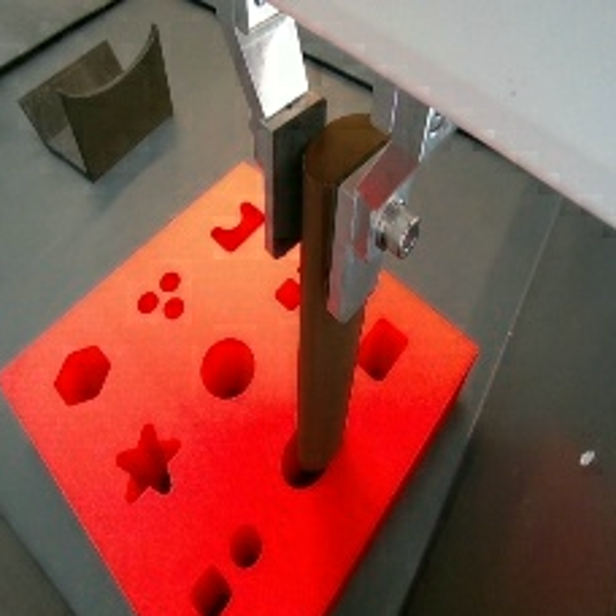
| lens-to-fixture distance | 423 millimeters |
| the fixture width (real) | 146 millimeters |
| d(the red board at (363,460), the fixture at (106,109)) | 369 millimeters |
